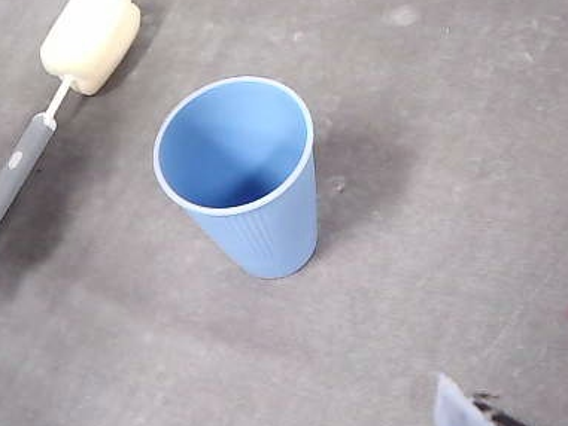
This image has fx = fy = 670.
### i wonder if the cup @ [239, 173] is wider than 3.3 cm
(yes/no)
yes

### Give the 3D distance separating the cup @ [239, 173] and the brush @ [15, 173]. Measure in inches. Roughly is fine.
approx. 7 in

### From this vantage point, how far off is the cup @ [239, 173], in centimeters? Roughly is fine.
approx. 41 cm

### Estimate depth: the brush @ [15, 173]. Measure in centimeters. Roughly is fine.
approx. 50 cm

